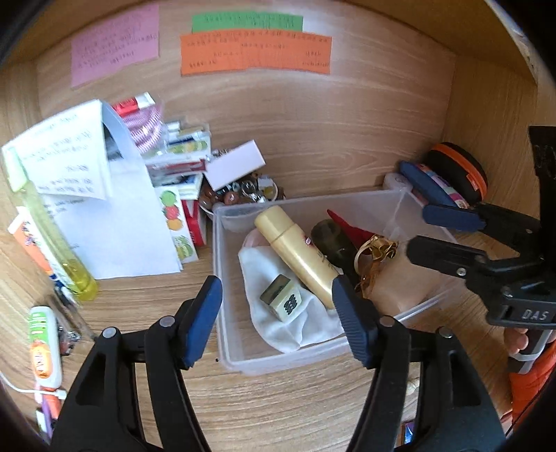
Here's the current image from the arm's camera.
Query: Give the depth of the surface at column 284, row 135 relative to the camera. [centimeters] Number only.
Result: 30.3
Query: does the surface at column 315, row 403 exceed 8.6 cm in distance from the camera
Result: yes
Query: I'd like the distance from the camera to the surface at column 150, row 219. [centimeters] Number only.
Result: 19.3
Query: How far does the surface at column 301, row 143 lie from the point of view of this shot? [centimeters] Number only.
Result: 31.8
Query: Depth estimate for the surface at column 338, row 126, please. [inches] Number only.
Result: 12.3
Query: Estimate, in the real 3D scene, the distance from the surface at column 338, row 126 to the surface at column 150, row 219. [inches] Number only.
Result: 11.9
